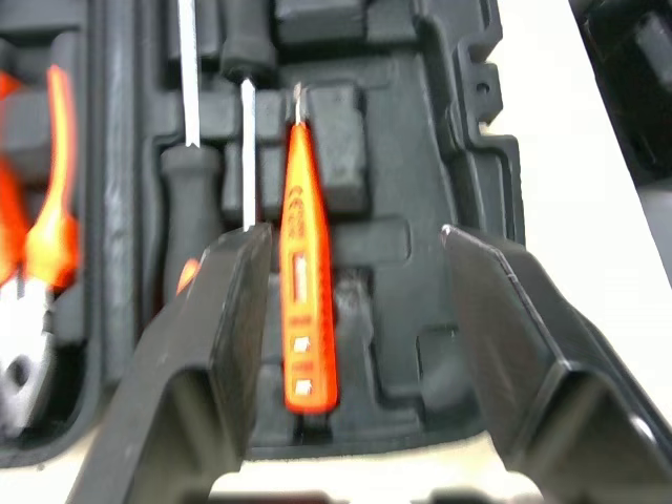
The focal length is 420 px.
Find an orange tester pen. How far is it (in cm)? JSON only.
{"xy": [300, 306], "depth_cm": 14.8}
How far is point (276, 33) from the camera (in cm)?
17.3
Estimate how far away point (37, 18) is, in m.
0.18
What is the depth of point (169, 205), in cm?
15.9
